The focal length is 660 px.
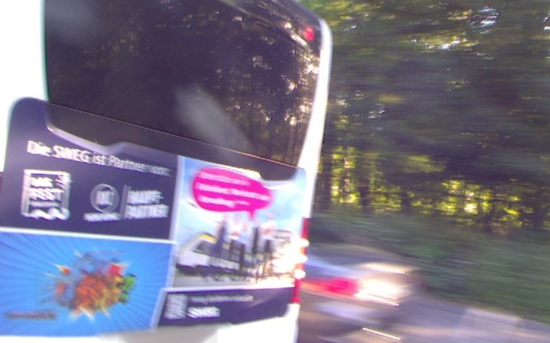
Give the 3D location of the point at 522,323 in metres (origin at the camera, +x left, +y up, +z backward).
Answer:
(-3.41, -2.02, -8.60)

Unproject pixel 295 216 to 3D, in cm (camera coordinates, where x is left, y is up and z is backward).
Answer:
(-12, -24, -359)

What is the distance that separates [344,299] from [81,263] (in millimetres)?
2042

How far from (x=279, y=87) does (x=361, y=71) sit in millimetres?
829

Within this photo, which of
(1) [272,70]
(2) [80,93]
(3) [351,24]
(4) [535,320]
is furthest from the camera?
(4) [535,320]

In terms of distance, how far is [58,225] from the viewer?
2.48m

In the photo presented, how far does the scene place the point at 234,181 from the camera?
3.13 m

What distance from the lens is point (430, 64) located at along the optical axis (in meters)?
8.68

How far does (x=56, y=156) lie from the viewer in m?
2.47

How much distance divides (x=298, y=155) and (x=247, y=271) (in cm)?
70

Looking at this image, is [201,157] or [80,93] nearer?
[80,93]

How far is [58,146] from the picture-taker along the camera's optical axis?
2.48m

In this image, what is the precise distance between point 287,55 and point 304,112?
1.16 feet

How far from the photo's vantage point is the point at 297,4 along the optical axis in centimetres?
348

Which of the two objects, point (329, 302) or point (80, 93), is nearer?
point (80, 93)

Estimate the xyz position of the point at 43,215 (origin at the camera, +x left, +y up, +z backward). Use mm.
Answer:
(841, -159, -2538)

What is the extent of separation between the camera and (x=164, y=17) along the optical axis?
2.70 metres

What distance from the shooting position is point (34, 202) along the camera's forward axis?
97.5 inches

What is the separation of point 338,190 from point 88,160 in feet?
5.92

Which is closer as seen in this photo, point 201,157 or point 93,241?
point 93,241

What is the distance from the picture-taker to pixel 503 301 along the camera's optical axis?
9.28 m

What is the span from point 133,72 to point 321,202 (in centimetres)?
151

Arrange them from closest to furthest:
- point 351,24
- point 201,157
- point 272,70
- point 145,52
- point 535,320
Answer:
1. point 145,52
2. point 201,157
3. point 272,70
4. point 351,24
5. point 535,320
